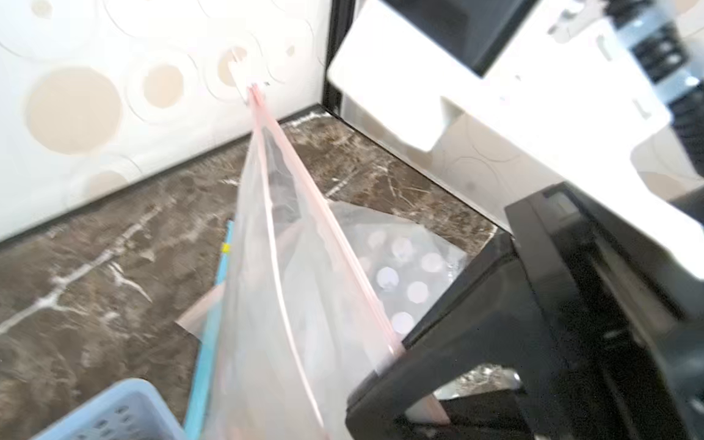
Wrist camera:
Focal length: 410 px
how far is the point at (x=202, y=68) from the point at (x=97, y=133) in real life ~161 mm
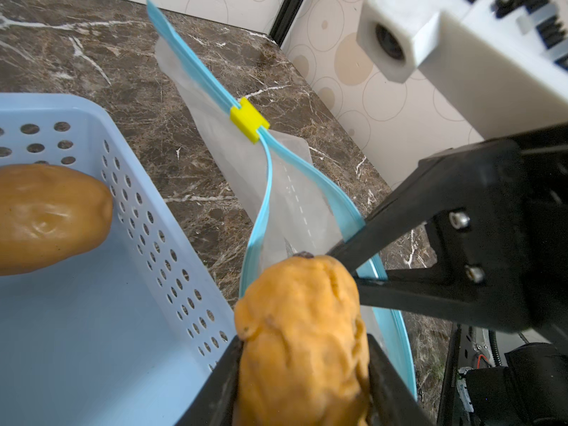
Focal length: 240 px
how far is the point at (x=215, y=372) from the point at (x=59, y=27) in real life ~404 mm
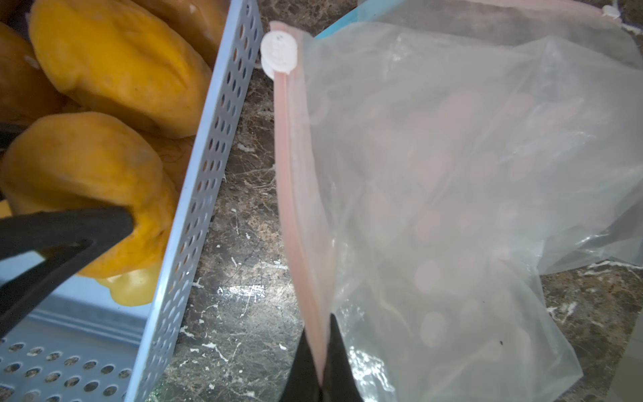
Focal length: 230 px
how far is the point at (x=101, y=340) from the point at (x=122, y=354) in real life ~26 mm
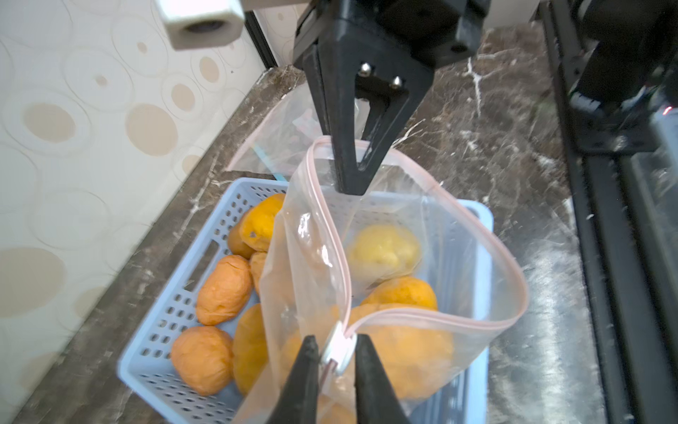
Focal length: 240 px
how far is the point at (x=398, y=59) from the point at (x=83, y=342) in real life ~607 mm
